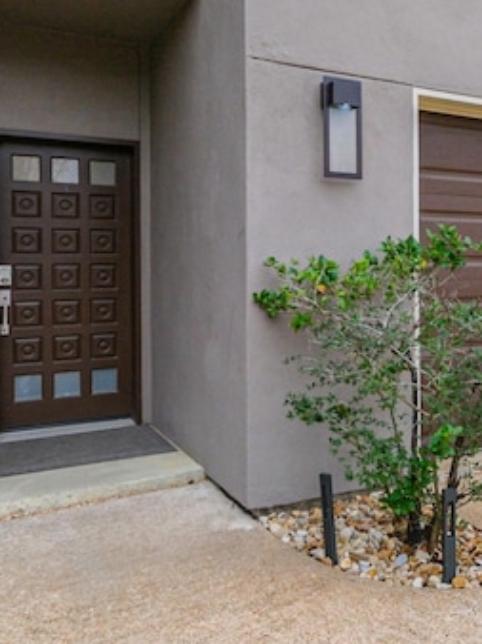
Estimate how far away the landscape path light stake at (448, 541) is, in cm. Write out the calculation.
Opposite edges: (449, 487), (449, 584)
Real span ≈ 38.3 cm
Span in pixels = 584 - 487 = 97 px
Focal length ≈ 630 px
Distance from the camera = focal length × real span / span in pixels = 630 × 38.3 / 97 = 248.8 cm
